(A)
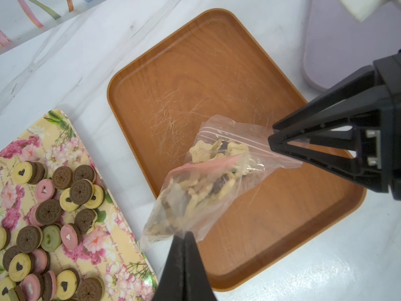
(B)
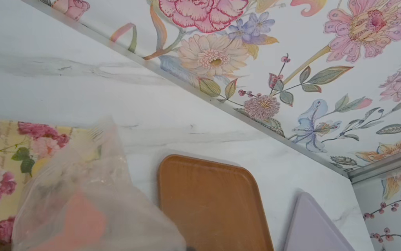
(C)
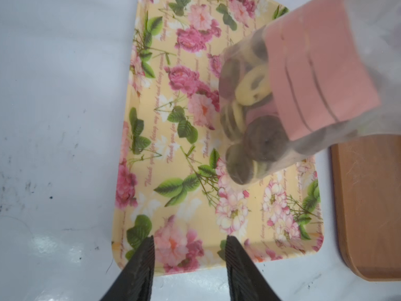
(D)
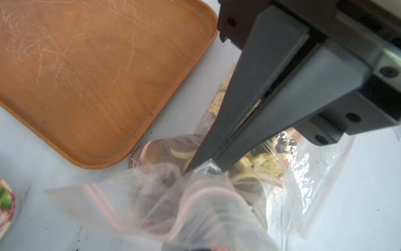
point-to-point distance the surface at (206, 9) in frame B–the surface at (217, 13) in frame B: 2.0 cm
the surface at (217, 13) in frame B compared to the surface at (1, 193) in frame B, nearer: the surface at (1, 193) in frame B
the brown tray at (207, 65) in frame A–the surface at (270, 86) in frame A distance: 9.2 cm
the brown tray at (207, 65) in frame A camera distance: 24.6 cm
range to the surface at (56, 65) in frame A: 26.6 cm
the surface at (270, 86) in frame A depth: 23.6 cm
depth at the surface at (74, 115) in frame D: 16.6 cm
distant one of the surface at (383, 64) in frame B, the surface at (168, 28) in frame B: the surface at (383, 64) in frame B
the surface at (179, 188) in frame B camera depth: 40.9 cm
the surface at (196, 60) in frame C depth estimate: 18.4 cm
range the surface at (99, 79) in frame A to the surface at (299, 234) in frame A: 34.2 cm
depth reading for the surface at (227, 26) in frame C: 21.1 cm
